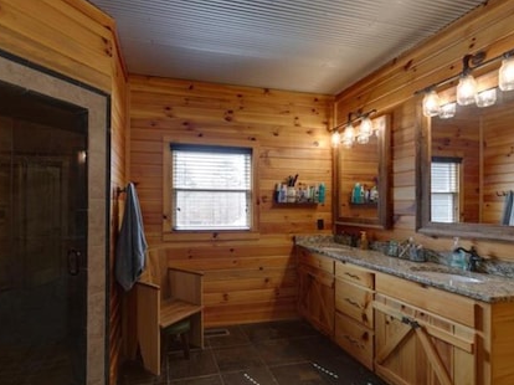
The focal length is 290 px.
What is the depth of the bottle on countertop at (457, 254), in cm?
211.4
